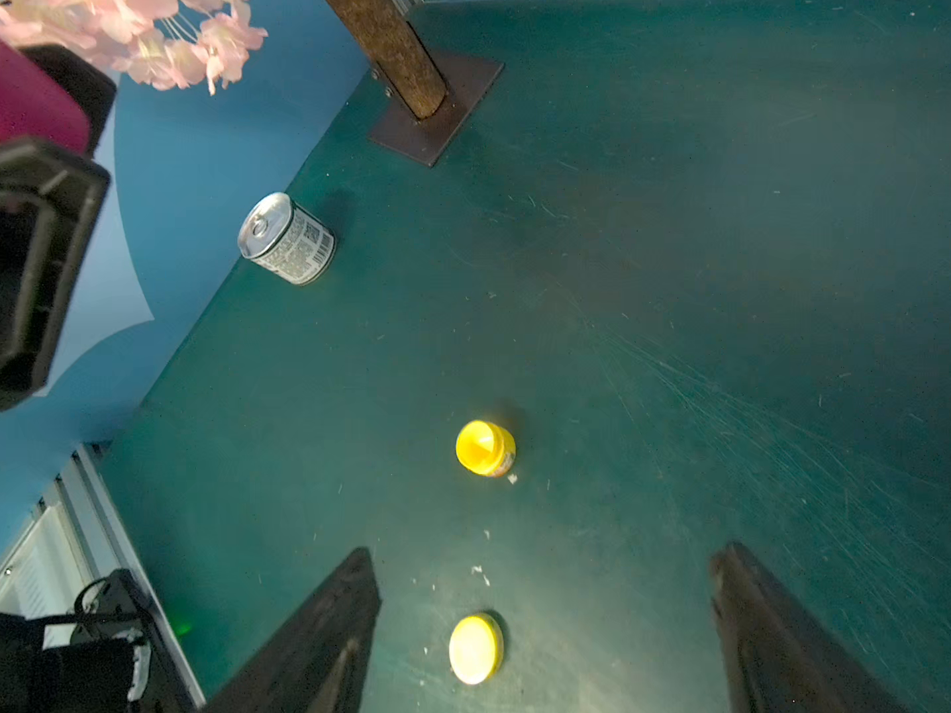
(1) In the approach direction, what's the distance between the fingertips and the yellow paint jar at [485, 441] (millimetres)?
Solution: 180 millimetres
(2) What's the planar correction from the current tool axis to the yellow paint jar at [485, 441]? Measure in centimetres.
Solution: 3.8 centimetres to the left, 11.8 centimetres down
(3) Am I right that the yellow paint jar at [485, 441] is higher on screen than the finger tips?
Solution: yes
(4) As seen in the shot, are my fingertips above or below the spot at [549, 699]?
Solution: above
